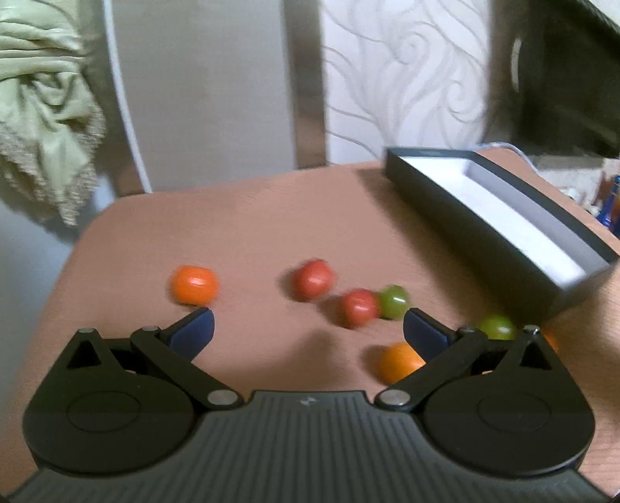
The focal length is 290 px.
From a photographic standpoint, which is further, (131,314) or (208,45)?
(208,45)

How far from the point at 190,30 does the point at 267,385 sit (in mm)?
469

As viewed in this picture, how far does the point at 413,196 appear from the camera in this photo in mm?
339

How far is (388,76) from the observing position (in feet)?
1.566

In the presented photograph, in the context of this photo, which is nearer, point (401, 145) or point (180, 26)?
point (180, 26)

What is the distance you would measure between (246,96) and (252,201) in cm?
18.0

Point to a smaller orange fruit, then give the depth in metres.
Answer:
(399, 361), 0.174 metres

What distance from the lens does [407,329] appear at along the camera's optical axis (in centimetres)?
13.5

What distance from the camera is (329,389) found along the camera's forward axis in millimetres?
185

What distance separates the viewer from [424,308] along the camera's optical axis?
231 millimetres

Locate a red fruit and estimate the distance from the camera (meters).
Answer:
(313, 277), 0.233 meters

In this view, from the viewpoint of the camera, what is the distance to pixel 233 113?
0.422m

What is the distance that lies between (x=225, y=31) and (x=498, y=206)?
47.7cm

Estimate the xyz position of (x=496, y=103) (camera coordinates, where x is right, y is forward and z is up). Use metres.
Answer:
(0.459, 0.539, 0.359)

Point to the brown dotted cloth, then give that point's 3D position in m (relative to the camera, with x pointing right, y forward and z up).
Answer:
[239, 228], at (-0.083, 0.339, 0.028)

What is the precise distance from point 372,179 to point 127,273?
0.356m

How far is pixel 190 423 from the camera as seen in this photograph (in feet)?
0.162

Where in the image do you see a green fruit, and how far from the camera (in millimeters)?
[393, 302], 216 millimeters

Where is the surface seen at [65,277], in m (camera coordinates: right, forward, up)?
(-0.322, 0.283, -0.037)

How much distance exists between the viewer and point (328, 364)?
0.653 ft

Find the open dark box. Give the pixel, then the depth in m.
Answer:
(501, 217), 0.325 m

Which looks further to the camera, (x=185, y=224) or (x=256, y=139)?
(x=256, y=139)
